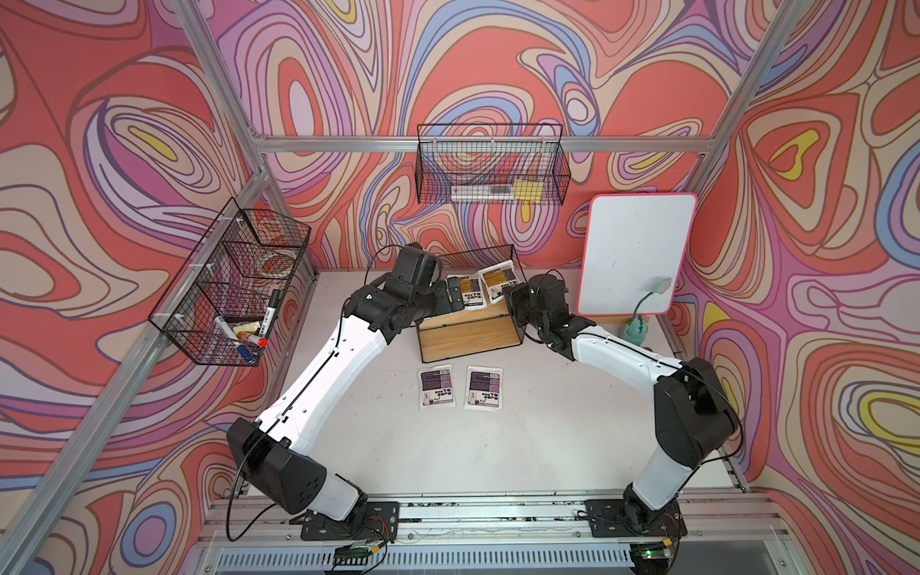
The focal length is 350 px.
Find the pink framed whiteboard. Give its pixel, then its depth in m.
(626, 251), 0.963 m
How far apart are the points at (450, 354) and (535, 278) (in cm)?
39.8
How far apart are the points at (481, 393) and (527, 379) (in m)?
0.14
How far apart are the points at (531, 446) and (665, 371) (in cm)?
44.9
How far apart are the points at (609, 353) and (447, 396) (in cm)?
47.5
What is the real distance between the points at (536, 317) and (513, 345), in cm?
30.7
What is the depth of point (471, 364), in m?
0.98
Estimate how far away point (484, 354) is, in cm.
101.5
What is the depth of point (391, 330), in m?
0.51
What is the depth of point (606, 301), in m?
1.02
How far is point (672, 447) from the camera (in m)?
0.49
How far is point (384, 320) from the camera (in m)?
0.49
